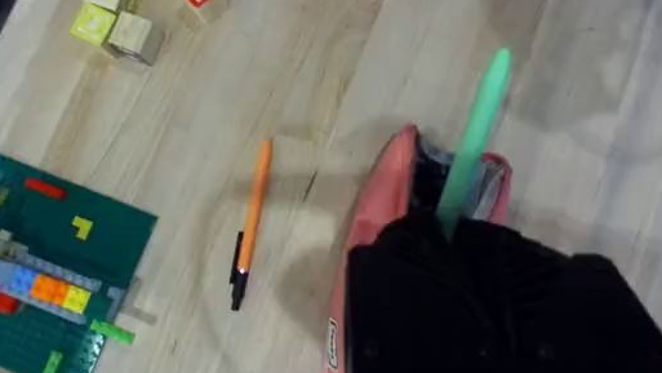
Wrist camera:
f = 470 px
Which of the point at (303, 371) and the bag @ (373, 213) is at the front, depth-wise?
Answer: bag @ (373, 213)
From the camera, how far is the green pen @ (480, 118)? (Unit: centimetres) Digits only.
Answer: 19.1
What distance separates the point at (638, 102) from the camera? (Unit: centimetres) Digits only.
Answer: 41.0
Find the depth of the point at (639, 96). (Unit: centimetres) Digits only.
Answer: 41.1
